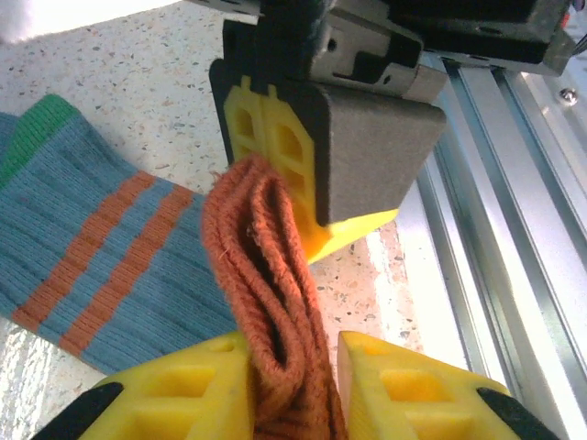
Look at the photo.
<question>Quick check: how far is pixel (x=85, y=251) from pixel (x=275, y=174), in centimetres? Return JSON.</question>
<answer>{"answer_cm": 8.7}</answer>
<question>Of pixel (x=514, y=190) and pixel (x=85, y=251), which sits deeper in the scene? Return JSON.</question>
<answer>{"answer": "pixel (x=514, y=190)"}</answer>
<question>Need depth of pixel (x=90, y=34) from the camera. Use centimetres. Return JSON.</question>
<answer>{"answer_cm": 20.9}</answer>
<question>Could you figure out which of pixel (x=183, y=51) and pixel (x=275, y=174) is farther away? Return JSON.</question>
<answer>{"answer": "pixel (x=183, y=51)"}</answer>
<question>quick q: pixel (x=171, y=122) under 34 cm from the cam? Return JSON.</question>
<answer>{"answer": true}</answer>
